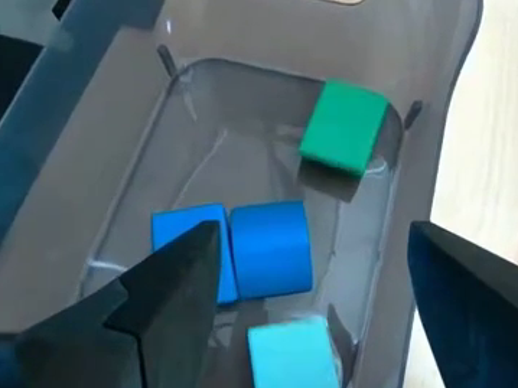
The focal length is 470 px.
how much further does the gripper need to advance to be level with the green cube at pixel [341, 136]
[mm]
95

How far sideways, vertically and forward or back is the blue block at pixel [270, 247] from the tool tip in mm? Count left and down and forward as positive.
[11, 38, 58]

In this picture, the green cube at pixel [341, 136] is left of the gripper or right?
right

